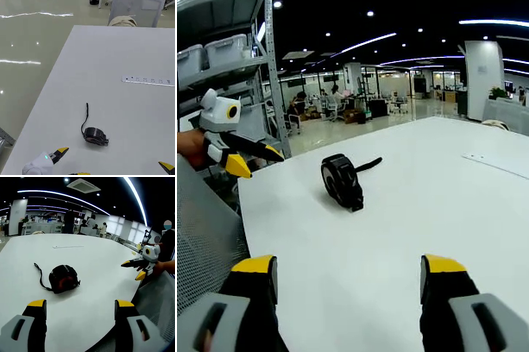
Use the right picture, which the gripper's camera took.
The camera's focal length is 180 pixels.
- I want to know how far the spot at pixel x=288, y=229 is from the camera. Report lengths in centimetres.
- Its depth is about 29 cm.
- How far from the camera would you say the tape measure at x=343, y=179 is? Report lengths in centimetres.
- About 31 cm.
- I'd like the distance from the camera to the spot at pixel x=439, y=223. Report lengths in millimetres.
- Roughly 262 mm from the viewpoint.
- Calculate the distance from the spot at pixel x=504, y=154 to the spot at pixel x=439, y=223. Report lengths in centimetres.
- The distance is about 43 cm.
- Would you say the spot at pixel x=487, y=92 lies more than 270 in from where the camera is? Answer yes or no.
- No
